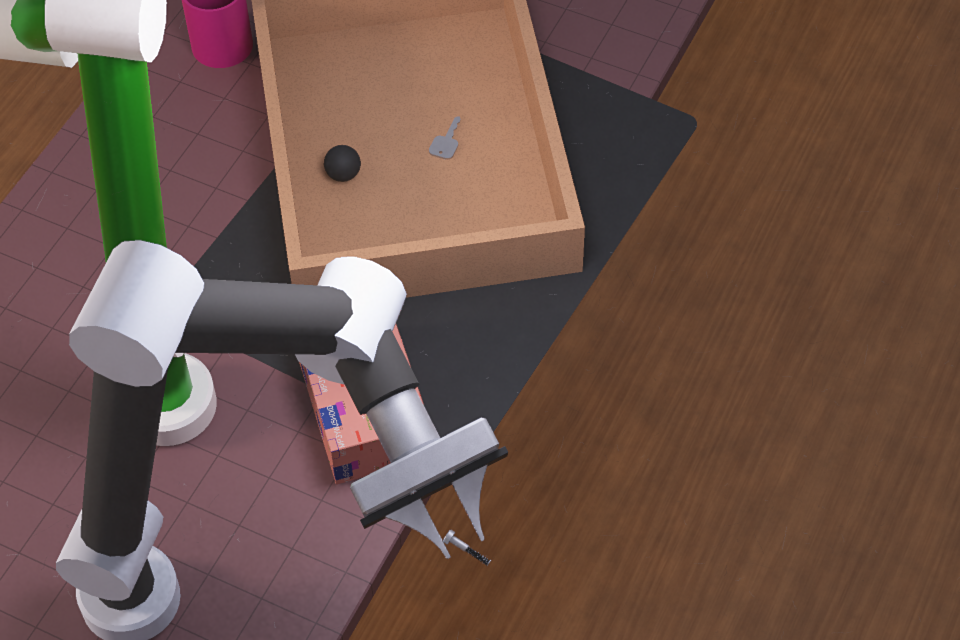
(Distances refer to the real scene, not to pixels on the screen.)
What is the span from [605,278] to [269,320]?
4.756ft

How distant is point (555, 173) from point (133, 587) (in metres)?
0.622

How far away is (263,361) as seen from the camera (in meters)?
1.880

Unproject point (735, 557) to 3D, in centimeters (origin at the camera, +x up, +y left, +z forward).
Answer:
(-32.0, -34.4, 250.5)

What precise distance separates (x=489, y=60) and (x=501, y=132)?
0.355ft

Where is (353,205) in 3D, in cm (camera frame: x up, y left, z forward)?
(12.3, 13.5, 199.0)

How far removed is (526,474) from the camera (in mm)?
2583

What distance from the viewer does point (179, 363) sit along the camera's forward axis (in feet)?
5.787

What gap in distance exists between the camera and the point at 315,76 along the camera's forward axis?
209.7cm

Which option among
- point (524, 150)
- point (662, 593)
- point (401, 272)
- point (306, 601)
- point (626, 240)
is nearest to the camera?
point (306, 601)

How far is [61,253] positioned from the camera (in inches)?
77.26

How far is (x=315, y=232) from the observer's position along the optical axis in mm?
1969

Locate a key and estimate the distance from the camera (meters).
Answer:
(445,143), 2.034 meters

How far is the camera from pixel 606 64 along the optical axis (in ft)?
6.909

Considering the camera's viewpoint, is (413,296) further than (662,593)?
No

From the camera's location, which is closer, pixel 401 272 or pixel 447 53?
pixel 401 272

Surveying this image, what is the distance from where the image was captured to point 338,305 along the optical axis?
1.431 metres

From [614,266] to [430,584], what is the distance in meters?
0.591
